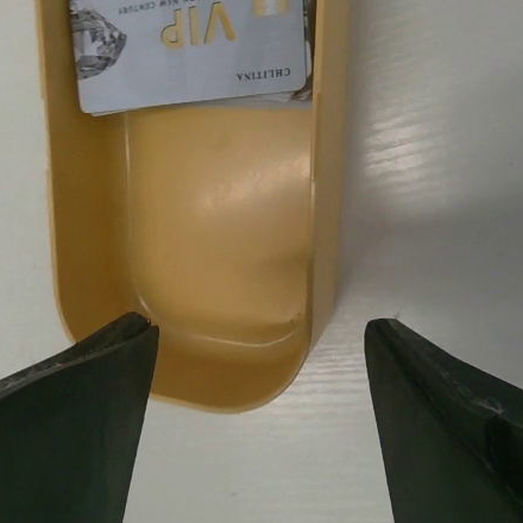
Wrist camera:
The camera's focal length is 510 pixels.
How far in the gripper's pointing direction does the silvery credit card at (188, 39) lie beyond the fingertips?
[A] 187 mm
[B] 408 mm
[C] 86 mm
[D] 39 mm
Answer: [C]
